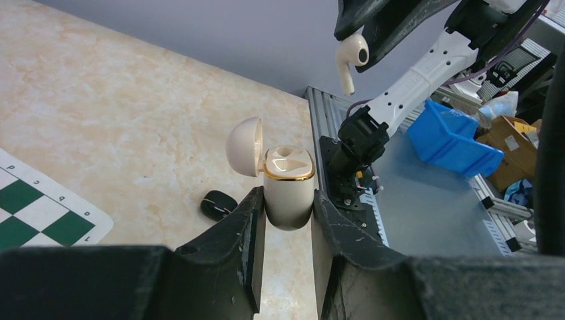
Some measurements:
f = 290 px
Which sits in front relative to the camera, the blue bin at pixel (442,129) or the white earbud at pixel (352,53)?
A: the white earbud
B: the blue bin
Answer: A
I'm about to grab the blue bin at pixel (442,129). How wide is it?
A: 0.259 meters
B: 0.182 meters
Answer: A
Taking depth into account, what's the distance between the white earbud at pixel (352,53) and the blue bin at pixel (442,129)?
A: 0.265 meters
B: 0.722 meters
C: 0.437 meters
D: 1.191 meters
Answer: B
